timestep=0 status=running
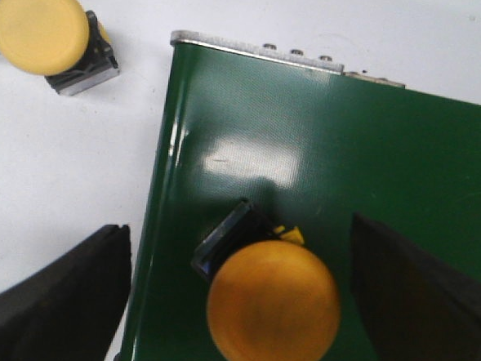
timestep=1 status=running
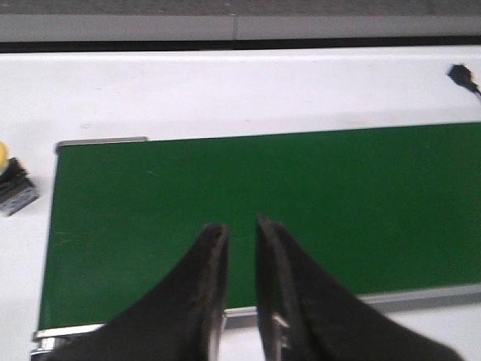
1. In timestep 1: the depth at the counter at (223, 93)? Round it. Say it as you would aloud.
forty-eight centimetres
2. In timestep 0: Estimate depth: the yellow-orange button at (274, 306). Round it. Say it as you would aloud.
twelve centimetres
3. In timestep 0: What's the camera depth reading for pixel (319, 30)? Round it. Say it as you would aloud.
twenty-five centimetres
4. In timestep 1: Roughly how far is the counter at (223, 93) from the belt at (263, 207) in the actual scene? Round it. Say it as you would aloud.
twenty centimetres
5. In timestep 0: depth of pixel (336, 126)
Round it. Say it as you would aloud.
nineteen centimetres
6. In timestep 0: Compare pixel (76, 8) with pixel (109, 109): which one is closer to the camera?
pixel (76, 8)
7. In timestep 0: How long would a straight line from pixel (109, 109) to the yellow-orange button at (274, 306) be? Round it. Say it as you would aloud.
seventeen centimetres
